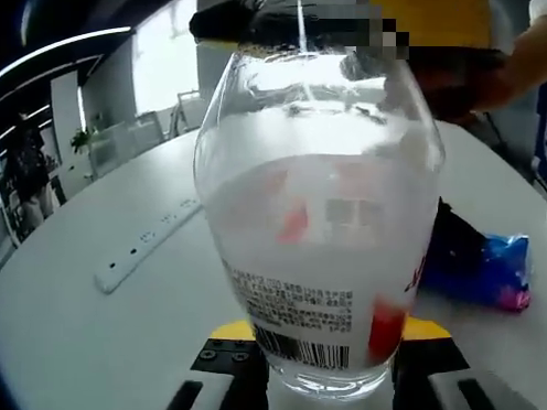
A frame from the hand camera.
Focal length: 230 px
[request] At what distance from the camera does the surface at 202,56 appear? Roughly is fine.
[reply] Approx. 96 in
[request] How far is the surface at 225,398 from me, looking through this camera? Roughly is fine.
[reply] Approx. 2 in
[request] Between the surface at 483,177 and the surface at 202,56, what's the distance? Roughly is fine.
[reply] Approx. 123 in
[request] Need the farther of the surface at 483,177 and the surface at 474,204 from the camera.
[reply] The surface at 483,177
